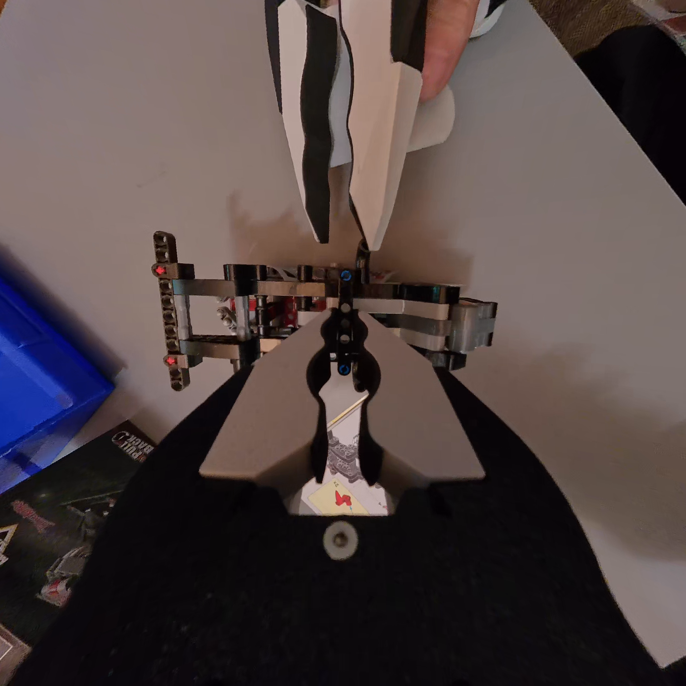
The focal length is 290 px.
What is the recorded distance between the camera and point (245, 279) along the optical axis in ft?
0.497

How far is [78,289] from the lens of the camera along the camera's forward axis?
26.0 cm

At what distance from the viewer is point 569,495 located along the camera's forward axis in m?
0.244

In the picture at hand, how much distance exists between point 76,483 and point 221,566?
266 millimetres

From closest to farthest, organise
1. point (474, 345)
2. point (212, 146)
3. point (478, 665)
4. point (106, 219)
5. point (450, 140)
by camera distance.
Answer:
point (478, 665)
point (474, 345)
point (450, 140)
point (212, 146)
point (106, 219)

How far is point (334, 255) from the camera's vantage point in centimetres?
22.3

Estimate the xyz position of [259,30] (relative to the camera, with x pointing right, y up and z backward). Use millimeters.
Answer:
(-56, 210, -193)

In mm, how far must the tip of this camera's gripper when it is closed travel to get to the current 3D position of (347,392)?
113

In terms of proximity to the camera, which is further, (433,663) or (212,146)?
(212,146)

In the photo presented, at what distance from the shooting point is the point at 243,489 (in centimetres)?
6.2

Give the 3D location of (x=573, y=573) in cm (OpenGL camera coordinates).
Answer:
(4.0, -4.0, -4.9)

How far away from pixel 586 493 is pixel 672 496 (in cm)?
6.2

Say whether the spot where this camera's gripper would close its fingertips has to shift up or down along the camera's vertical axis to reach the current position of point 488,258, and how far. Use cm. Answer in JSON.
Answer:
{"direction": "up", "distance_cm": 4.7}

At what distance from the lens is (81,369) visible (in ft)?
0.820

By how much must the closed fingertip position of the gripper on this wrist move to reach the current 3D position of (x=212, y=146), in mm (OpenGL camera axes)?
(-97, 133, -63)

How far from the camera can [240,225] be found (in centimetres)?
22.7

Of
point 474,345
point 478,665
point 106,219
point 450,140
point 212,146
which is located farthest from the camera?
point 106,219

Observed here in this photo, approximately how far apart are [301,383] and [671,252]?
0.866 feet

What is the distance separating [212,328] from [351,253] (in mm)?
137

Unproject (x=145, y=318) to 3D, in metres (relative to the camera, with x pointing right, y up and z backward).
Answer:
(-0.177, 0.022, -0.258)

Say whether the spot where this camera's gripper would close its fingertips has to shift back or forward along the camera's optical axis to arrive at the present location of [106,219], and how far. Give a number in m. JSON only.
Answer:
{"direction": "forward", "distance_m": 0.087}

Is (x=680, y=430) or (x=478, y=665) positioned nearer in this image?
(x=478, y=665)

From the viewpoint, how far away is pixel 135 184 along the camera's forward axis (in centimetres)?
23.0

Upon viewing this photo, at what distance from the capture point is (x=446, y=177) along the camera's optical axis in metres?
0.200

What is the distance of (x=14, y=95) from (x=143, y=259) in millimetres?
152

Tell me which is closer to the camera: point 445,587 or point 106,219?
point 445,587

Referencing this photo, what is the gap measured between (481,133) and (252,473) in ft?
0.781
